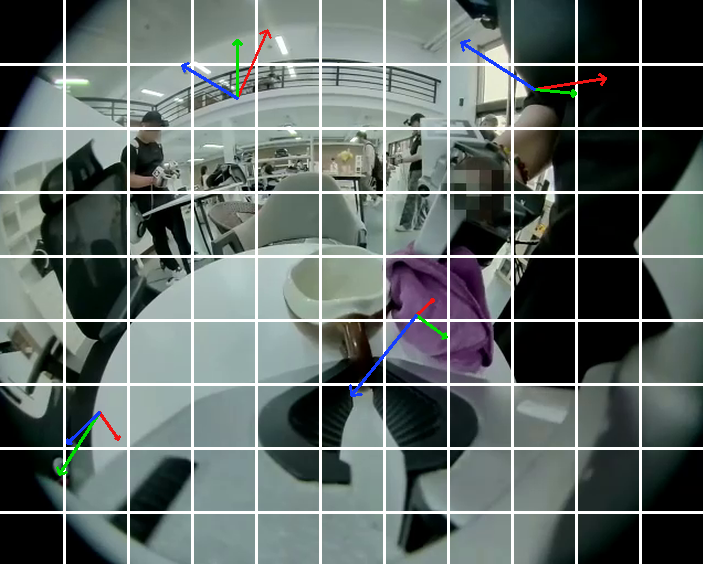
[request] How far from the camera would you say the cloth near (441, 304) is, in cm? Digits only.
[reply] 11.3
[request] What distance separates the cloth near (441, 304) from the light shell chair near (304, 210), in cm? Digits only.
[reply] 72.8
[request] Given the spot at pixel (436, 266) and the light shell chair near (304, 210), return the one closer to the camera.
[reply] spot at pixel (436, 266)
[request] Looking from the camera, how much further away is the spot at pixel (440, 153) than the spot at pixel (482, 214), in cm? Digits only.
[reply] 2.5
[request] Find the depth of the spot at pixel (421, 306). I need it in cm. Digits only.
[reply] 11.4
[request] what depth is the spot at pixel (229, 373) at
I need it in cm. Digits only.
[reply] 11.5
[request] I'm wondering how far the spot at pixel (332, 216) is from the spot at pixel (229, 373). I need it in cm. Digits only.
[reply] 72.0
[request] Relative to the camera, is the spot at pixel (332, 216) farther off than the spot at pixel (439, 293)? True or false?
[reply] true
